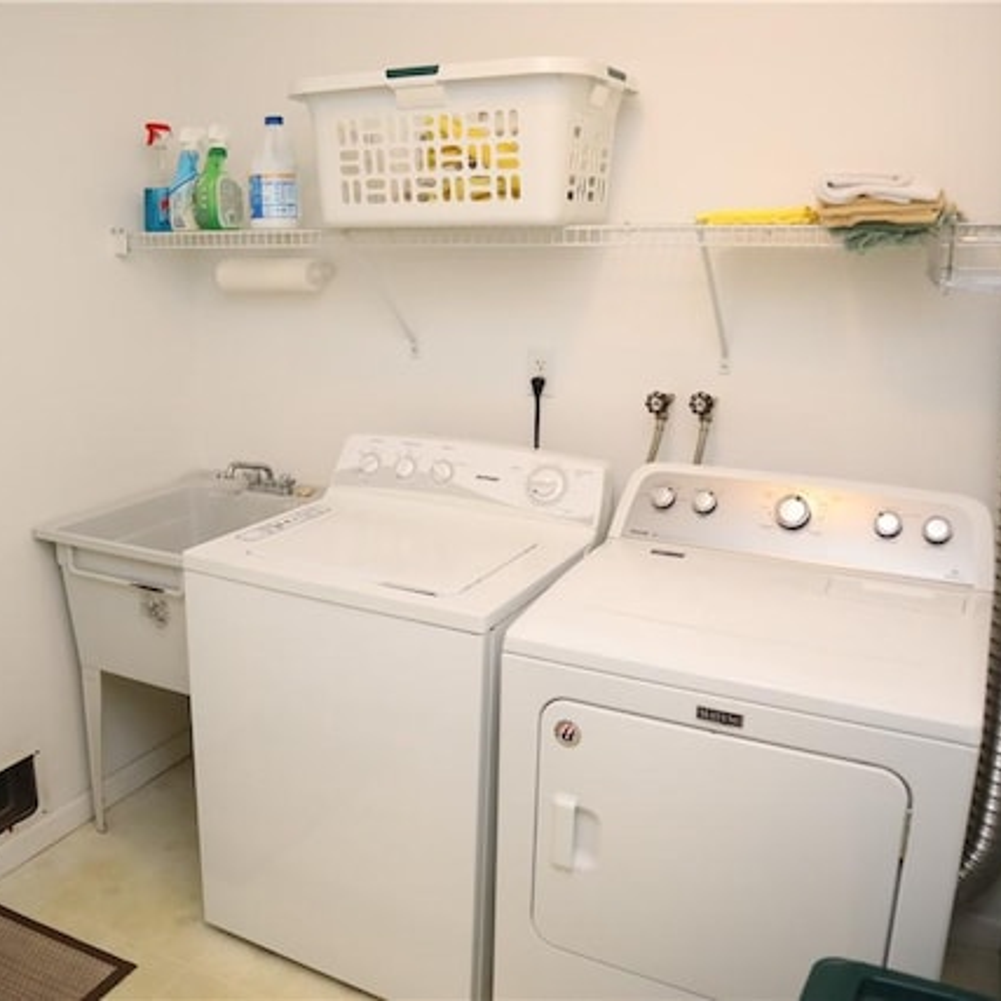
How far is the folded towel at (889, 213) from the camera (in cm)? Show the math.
Edge pixels: (815, 215), (948, 210)
True size ≈ 22.7 cm
Size in pixels = √((948 − 815)² + (215 − 210)²) = 133 px
Focal length ≈ 970 px
Distance from the camera = focal length × true size / size in pixels = 970 × 22.7 / 133 = 165.6 cm
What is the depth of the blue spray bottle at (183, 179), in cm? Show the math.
Edge pixels: (188, 128), (181, 230)
True size ≈ 25.6 cm
Size in pixels = √((188 − 181)² + (230 − 128)²) = 102 px
Distance from the camera = focal length × true size / size in pixels = 970 × 25.6 / 102 = 243.5 cm
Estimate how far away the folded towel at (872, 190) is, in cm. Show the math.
Edge pixels: (816, 190), (939, 188)
True size ≈ 20.9 cm
Size in pixels = √((939 − 816)² + (190 − 188)²) = 123 px
Distance from the camera = focal length × true size / size in pixels = 970 × 20.9 / 123 = 164.8 cm
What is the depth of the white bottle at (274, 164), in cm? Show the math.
Edge pixels: (274, 114), (274, 227)
True size ≈ 26.7 cm
Size in pixels = 227 − 114 = 113 px
Distance from the camera = focal length × true size / size in pixels = 970 × 26.7 / 113 = 229.2 cm
